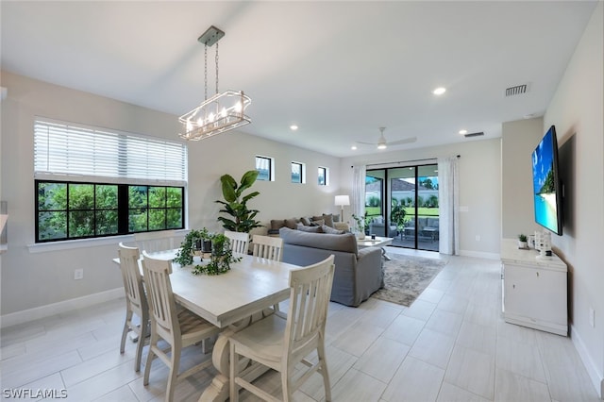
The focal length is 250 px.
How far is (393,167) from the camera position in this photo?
7160 millimetres

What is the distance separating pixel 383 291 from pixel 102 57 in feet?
14.5

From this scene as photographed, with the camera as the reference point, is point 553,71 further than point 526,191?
No

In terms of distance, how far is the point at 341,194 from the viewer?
324 inches

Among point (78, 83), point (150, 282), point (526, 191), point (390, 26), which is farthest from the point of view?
point (526, 191)

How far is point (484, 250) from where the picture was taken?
19.1 feet

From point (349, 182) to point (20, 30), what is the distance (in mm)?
7117

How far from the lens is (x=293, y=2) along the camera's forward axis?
5.94 ft

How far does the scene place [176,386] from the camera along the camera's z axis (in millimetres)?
1892

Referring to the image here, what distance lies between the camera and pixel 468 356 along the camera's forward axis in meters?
2.22

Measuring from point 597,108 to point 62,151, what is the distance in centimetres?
533

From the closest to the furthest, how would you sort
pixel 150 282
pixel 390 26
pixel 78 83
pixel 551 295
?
pixel 150 282 → pixel 390 26 → pixel 551 295 → pixel 78 83

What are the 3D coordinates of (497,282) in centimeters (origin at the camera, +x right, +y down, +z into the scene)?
(321, 134, 409)

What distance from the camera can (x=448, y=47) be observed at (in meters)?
2.34

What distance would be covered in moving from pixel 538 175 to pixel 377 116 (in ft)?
7.47

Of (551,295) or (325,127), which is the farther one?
(325,127)

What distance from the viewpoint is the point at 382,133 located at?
5113 millimetres

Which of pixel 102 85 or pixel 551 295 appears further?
pixel 102 85

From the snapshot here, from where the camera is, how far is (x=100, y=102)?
339cm

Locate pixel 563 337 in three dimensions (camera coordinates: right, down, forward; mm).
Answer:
(2622, 1365, 2500)

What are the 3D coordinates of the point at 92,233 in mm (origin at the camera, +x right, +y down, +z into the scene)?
(-2845, 441, 3383)

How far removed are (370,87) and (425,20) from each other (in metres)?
1.17

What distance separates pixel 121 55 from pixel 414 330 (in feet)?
13.4
